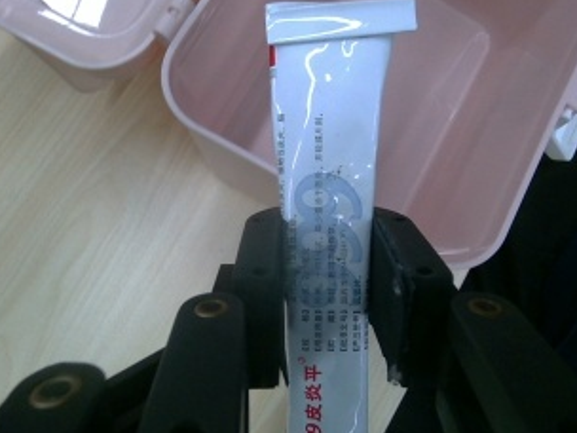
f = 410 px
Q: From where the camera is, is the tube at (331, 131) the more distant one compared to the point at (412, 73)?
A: no
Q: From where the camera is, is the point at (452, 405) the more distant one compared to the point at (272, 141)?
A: no
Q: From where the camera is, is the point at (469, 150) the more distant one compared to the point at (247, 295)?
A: yes
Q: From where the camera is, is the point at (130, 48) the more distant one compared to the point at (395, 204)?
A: no
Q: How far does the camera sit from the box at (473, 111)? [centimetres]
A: 29.5
